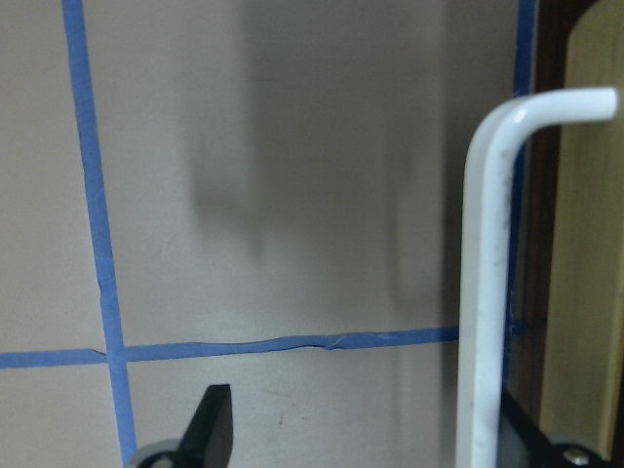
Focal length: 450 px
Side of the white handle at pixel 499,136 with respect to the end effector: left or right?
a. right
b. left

a

